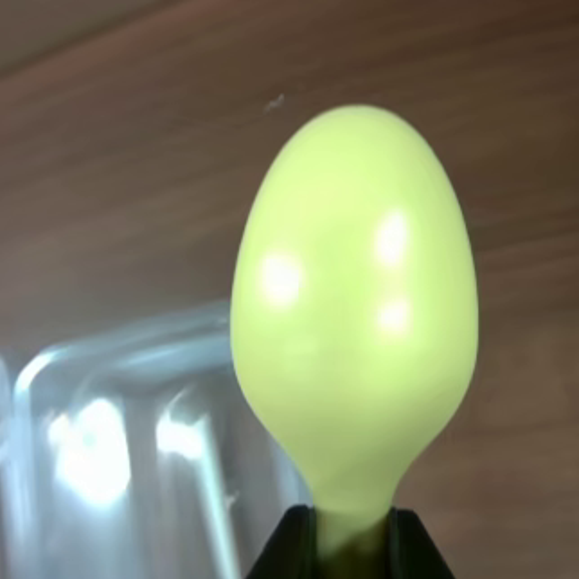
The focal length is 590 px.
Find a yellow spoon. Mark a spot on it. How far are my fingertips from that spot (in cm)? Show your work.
Where the fingertips would meet: pixel (349, 535), depth: about 9.5 cm
Yellow spoon: pixel (353, 286), depth: about 8.7 cm
Forward = object depth - fingertip depth = 8.7 - 9.5 = -0.8 cm
Right of the fingertips: about 0.1 cm
Down from the fingertips: about -4.0 cm
Distance = sqrt(forward^2 + right^2 + down^2) = sqrt((-0.8)^2 + 0.1^2 + (-4.0)^2) = 4.1 cm
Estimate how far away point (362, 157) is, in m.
0.092
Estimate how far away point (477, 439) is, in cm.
31.1
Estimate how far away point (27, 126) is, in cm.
42.4
